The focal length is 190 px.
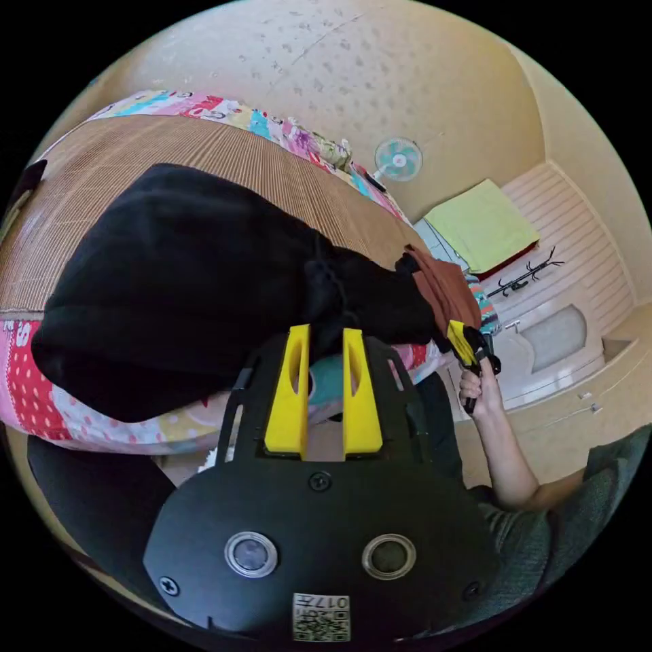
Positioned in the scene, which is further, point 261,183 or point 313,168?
point 313,168

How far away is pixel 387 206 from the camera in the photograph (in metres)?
0.942

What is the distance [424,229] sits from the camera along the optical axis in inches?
67.45

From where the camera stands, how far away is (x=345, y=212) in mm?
507

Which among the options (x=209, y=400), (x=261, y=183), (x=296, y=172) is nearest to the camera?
(x=209, y=400)

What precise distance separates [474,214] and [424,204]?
546 mm

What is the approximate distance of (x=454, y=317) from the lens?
455 millimetres

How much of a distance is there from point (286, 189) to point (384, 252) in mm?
330

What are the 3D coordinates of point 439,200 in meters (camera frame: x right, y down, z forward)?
(1.187, -1.428, 1.563)

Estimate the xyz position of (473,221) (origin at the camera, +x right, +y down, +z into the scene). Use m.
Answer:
(1.441, -1.119, 1.401)

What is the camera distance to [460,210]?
4.803 ft

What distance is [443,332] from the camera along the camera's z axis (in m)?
0.448

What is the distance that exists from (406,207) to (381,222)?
139.3 centimetres

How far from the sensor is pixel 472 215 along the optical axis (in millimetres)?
1396

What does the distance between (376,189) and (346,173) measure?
33.9 centimetres

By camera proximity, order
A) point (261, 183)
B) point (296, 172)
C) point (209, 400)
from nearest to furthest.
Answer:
point (209, 400), point (261, 183), point (296, 172)

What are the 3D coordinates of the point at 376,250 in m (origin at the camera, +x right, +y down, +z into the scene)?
(0.135, -0.239, 0.514)

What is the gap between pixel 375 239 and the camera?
0.551 metres

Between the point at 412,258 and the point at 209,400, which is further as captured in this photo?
the point at 412,258

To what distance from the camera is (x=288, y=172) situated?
41.4 cm

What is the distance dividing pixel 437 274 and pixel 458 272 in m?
0.195

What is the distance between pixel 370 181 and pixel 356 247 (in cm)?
107.7
